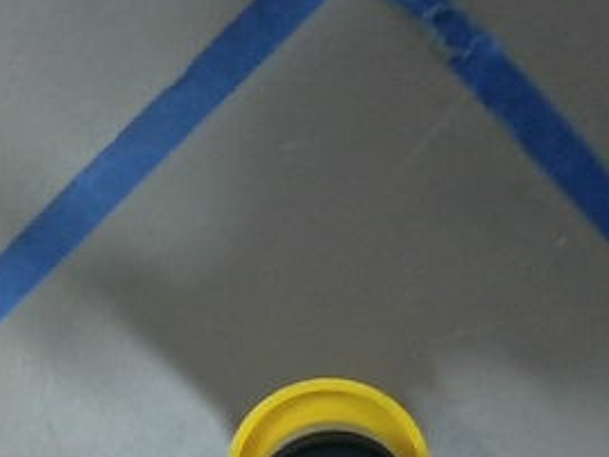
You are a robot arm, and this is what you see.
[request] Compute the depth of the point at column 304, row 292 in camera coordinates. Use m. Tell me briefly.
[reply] 0.217 m or so.
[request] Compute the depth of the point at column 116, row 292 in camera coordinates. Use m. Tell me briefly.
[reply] 0.217 m or so.
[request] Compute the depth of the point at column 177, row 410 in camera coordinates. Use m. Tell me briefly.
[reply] 0.220 m or so.
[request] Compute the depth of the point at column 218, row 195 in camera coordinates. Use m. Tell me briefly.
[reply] 0.214 m or so.
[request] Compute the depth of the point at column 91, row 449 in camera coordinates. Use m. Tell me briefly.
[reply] 0.221 m or so.
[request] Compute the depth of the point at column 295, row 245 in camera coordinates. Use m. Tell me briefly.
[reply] 0.215 m or so.
